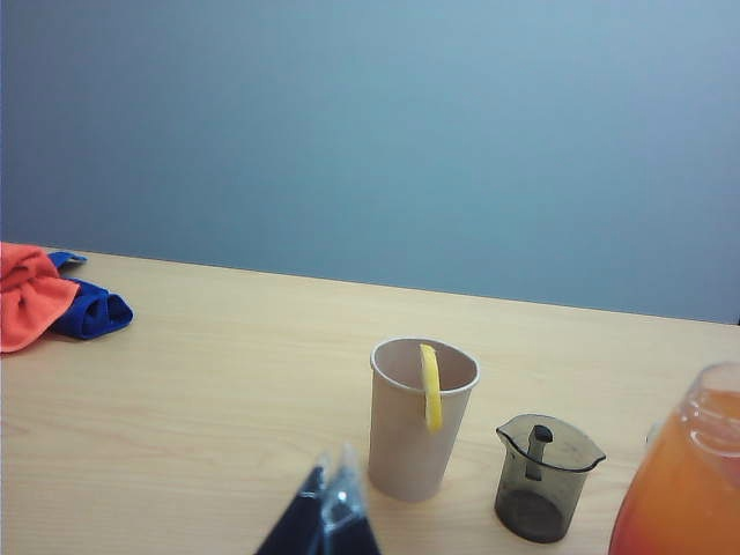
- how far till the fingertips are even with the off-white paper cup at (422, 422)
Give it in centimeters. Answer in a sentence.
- The approach depth from the fingertips to the off-white paper cup at (422, 422) is about 18.7 cm.
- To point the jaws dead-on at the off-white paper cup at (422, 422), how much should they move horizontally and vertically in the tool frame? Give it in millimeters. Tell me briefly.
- Go 35 mm right and 166 mm down.
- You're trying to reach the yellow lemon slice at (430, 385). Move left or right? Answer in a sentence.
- For alignment with the yellow lemon slice at (430, 385), the direction of travel is right.
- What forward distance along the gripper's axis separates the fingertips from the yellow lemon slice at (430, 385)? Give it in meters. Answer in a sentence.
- Only counting the approach direction, the yellow lemon slice at (430, 385) is forward of the fingertip plane by 0.176 m.
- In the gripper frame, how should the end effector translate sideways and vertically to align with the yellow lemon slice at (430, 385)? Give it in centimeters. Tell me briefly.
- It's 3.8 cm right and 12.6 cm down.
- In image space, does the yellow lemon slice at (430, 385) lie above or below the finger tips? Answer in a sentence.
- In the photo, the yellow lemon slice at (430, 385) is above the finger tips.
